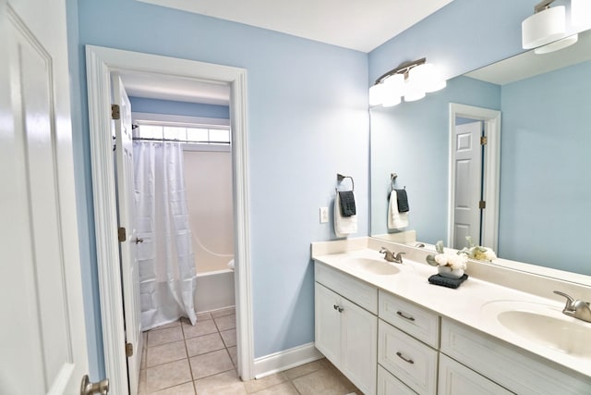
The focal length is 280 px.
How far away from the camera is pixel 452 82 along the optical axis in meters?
1.72

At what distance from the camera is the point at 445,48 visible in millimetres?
1734

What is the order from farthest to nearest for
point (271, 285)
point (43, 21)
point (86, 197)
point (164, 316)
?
1. point (164, 316)
2. point (271, 285)
3. point (86, 197)
4. point (43, 21)

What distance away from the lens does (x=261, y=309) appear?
6.61 feet

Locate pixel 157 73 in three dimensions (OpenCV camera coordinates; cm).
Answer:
(-82, -73, 165)

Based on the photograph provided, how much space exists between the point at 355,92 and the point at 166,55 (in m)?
1.40

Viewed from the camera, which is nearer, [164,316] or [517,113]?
[517,113]

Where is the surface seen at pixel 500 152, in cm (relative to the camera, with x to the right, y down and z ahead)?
(110, -24, 150)

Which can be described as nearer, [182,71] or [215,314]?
[182,71]

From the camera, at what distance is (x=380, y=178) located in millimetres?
2281

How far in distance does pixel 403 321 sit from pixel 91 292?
167cm

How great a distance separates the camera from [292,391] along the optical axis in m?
1.86

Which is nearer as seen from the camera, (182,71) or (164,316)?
(182,71)

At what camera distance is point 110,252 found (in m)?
1.58

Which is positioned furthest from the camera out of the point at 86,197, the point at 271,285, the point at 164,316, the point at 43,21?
the point at 164,316

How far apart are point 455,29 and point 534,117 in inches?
28.1

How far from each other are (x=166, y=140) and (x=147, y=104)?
0.48 meters

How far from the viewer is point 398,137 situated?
2.17 metres

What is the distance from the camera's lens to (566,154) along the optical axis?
1251 millimetres

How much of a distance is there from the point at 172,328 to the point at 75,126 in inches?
82.3

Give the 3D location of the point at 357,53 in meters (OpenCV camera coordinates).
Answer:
(0.50, -1.16, 2.26)

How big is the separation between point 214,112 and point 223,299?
222 cm

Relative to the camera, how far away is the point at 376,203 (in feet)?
7.62
